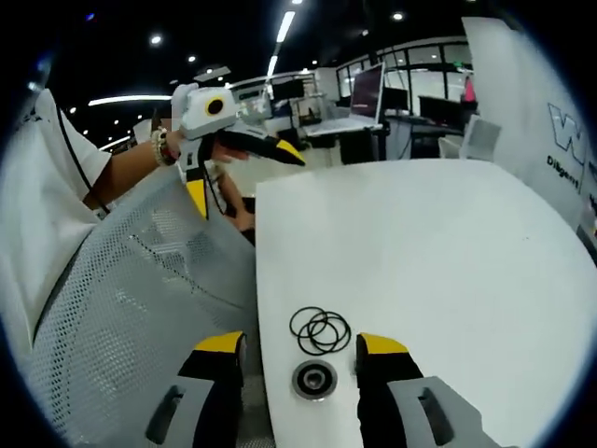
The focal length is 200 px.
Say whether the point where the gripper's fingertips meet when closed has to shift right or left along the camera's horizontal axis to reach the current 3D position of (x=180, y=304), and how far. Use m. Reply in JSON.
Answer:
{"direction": "left", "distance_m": 0.135}

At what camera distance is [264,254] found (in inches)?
12.35

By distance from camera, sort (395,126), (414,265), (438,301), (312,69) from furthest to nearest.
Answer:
(312,69) > (395,126) > (414,265) > (438,301)

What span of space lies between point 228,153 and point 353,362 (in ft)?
1.084

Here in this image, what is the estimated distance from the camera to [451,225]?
302 mm

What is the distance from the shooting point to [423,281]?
226 millimetres

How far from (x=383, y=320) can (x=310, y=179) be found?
41.9cm

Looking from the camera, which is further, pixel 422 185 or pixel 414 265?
pixel 422 185

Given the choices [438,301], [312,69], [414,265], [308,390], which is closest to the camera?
[308,390]

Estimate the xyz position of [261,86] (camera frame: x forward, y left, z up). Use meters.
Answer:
(3.935, 1.022, 3.894)

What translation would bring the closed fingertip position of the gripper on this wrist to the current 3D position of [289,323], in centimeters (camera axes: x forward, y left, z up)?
(8.7, 1.7, -3.8)

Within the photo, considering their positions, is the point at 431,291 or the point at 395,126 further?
the point at 395,126

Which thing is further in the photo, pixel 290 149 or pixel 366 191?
pixel 366 191

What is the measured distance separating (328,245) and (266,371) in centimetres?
20.4

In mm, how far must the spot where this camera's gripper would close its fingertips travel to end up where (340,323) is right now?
96

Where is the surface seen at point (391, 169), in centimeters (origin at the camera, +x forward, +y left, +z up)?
(53.4, -27.5, 20.7)

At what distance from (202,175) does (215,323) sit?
0.576 ft

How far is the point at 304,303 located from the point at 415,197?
13.74 inches

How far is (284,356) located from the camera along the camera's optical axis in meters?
0.183

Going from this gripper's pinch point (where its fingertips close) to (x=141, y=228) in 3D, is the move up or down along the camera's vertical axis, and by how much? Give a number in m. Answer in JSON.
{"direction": "up", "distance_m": 0.071}

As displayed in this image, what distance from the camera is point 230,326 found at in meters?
0.224

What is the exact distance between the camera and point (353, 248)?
296mm

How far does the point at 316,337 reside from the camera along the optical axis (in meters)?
0.196

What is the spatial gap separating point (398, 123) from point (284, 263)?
1.944 meters

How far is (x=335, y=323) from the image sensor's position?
0.676 feet

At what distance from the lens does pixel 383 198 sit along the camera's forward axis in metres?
0.401

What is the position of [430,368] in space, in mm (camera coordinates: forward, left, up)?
(139, -135, -137)
